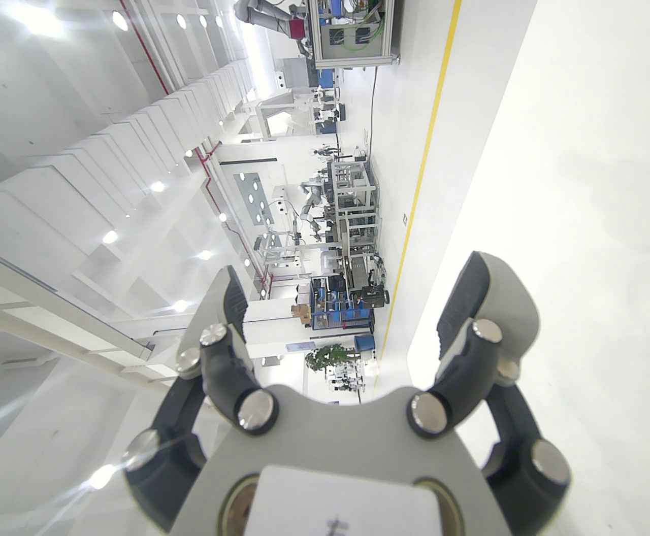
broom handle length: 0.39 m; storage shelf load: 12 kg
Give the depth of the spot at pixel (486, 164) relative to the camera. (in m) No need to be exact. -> It's about 0.3 m away.
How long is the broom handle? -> The broom handle is 0.39 m long.
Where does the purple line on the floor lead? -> The long line on the floor is yellow, not purple, and it runs alongside the equipment toward the far end of the hall.
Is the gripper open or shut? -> The gripper is open, with its two fingers spread apart.
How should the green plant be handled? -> Move it gently by its base or container, so the leaves aren't crushed.
